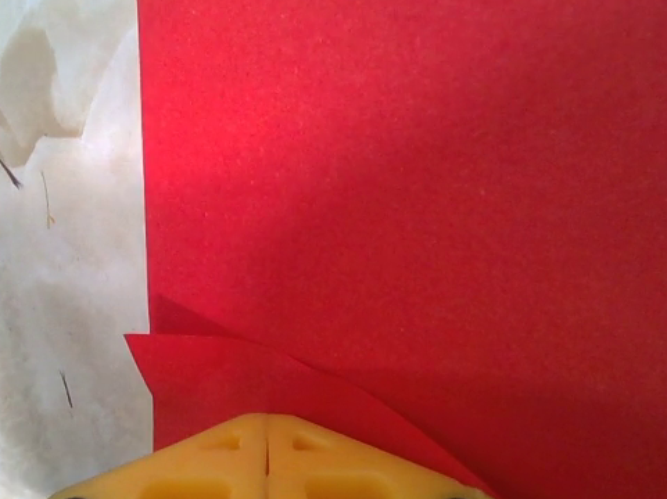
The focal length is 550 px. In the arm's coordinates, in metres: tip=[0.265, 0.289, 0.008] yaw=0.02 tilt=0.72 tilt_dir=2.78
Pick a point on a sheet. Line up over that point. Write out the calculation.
Sheet: at (420, 146)
Spot straight below the gripper: (271, 440)
Error right in the picture ≈ 0.025 m
Error up in the picture ≈ 0.051 m
Picture right, in the arm's axes = (cos(yaw), sin(yaw)) = (cos(0.02), sin(0.02)) = (1.000, 0.020)
Picture up, in the arm's axes = (-sin(yaw), cos(yaw)) = (-0.020, 1.000)
Move = error right · picture right + error up · picture up = 0.025 · (1.000, 0.020) + 0.051 · (-0.020, 1.000) = (0.024, 0.051) m
Target = tip + move = (0.265, 0.289) + (0.024, 0.051) = (0.289, 0.340) m
Length of the move = √(0.024² + 0.051²) = 0.056 m
Lined up before the move (within 0.02 m)? 0.056 ≥ 0.02, so no
